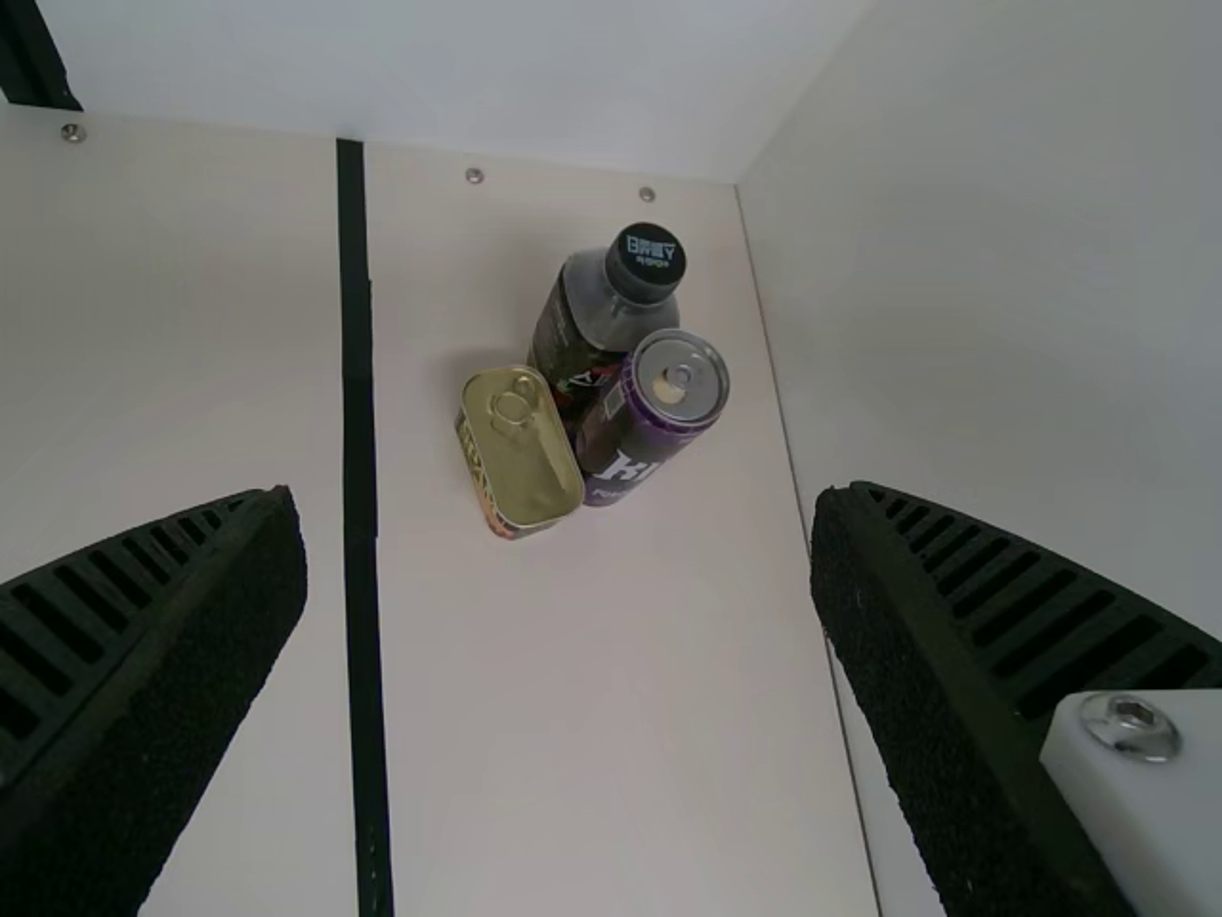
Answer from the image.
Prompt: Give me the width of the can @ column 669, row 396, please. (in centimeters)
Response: 4.9

